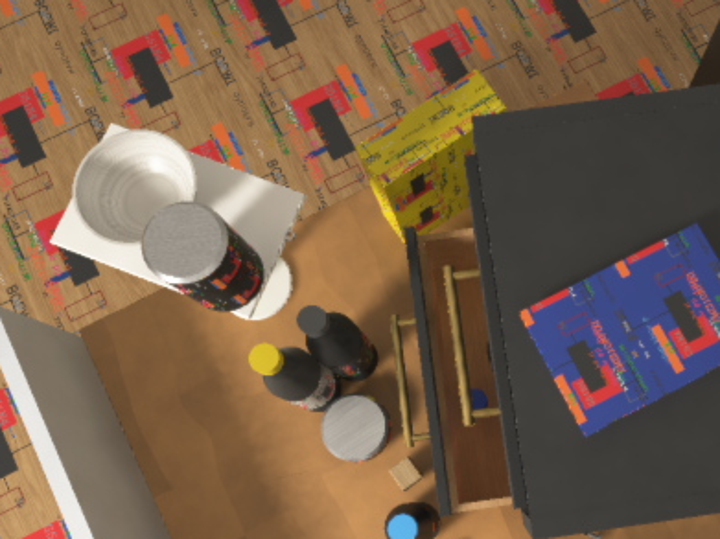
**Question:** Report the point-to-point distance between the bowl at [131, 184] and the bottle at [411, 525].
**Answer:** Approximately 44.8 centimetres.

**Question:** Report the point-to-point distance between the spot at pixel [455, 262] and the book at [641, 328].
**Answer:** Approximately 39.6 centimetres.

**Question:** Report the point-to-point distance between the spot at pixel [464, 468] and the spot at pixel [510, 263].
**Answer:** Approximately 36.7 centimetres.

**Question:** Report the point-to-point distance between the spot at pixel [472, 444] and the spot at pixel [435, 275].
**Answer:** Approximately 22.5 centimetres.

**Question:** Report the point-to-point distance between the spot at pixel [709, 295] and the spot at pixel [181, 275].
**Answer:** Approximately 44.7 centimetres.

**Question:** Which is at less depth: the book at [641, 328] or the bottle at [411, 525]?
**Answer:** Going with the book.

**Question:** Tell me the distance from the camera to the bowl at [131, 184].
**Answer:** Estimated at 84.4 centimetres.

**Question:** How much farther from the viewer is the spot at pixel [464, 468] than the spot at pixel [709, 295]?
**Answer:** By about 31.8 centimetres.

